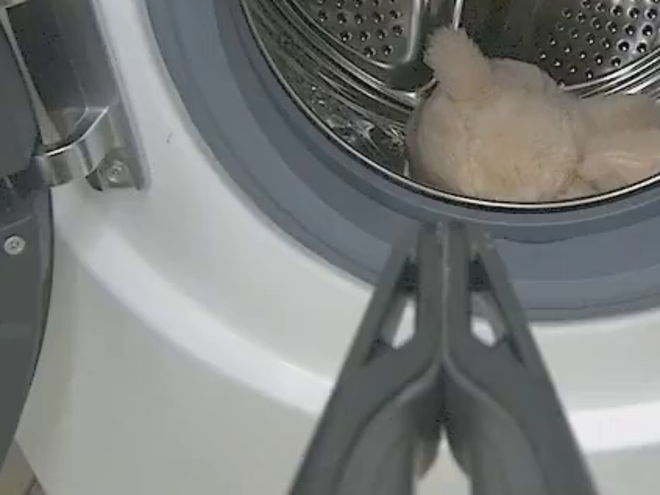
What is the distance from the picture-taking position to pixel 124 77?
347mm

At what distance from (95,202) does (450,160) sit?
0.718ft

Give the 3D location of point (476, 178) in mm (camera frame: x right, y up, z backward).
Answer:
(93, 44, -486)

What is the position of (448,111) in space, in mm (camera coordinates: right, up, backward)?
(76, 89, -497)

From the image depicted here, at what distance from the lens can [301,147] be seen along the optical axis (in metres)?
0.404

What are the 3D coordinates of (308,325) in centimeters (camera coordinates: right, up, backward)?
(-1.1, -4.2, -42.0)

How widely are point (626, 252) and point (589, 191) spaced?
0.089 meters

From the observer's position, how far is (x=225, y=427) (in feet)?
1.460

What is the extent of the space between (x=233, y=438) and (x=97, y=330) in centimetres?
9.8

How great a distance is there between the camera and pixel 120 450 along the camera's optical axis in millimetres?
468

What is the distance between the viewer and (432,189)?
18.20 inches

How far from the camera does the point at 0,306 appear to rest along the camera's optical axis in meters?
0.327

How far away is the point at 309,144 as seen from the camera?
1.374 feet

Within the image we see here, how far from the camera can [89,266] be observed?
38.8 centimetres

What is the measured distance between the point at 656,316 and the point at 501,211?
0.117 meters

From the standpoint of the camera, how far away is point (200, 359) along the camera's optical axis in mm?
414

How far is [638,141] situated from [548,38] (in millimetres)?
249

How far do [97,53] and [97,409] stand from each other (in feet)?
0.672
